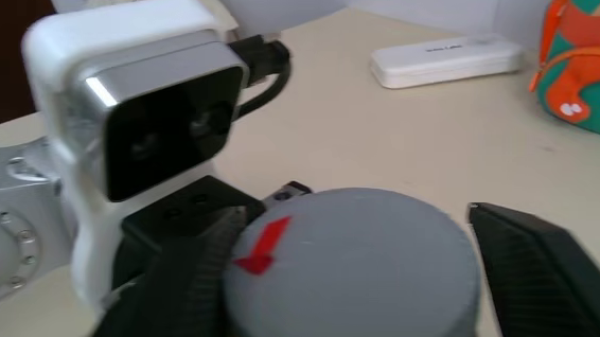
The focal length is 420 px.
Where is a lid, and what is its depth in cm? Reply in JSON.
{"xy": [353, 291], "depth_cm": 7.7}
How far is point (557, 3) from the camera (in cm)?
44.4
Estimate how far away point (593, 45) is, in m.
0.412
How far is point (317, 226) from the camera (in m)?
0.091
